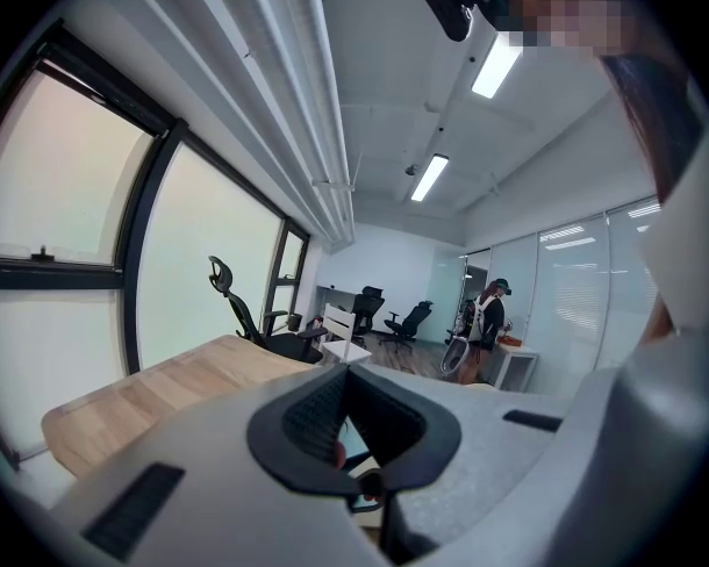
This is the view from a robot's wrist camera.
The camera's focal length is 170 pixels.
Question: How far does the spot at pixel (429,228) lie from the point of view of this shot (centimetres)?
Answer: About 401.5 cm.

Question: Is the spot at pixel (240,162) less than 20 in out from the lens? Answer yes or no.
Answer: No.

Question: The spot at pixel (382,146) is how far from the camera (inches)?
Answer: About 92.6 in.

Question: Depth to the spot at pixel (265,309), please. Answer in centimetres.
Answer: About 216.3 cm.

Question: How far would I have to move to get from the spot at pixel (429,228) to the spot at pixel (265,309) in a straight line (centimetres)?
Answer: About 394.1 cm.

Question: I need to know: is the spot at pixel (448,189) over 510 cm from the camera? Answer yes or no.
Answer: No.

